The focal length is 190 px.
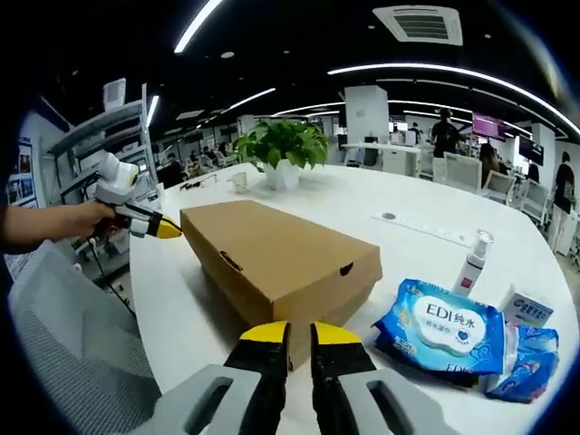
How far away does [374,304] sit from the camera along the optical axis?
9.61 inches

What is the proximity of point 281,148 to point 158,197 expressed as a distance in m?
0.682

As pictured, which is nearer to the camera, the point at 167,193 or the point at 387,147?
the point at 167,193

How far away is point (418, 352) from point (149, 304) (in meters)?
0.417

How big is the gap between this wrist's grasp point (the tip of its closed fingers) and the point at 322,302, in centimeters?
1.8

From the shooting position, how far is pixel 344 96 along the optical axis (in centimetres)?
478.2

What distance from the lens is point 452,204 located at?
0.535 metres

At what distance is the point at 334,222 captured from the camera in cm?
47.5

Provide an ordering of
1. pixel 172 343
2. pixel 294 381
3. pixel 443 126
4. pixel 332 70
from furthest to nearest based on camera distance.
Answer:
1. pixel 332 70
2. pixel 443 126
3. pixel 172 343
4. pixel 294 381

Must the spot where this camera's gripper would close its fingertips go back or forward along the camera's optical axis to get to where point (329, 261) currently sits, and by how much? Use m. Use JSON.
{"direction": "forward", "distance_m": 0.037}

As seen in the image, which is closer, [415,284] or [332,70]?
[415,284]

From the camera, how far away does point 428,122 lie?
14.694 feet

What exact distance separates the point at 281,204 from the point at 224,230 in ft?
1.357

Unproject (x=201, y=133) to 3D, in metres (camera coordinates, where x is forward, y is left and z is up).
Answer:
(5.404, 3.373, 3.457)

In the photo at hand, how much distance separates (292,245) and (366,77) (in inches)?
225.73

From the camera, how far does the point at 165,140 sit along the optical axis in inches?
190.89

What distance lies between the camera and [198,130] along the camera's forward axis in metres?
5.312

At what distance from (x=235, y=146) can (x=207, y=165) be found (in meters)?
5.665

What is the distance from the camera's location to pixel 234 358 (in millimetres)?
65

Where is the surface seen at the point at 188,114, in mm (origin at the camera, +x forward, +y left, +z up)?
(4441, 3480, 3728)

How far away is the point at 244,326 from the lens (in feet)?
0.758

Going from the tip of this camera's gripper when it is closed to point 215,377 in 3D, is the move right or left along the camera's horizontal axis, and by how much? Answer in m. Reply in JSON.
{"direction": "left", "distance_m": 0.041}

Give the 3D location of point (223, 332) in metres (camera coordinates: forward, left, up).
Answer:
(0.222, 0.103, -0.135)

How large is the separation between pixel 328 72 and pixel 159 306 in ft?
16.398

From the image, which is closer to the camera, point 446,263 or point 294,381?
point 294,381

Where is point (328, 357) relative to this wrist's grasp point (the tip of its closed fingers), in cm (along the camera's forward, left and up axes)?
(-5.8, -0.1, 0.2)

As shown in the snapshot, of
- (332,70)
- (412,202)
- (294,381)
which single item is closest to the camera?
(294,381)
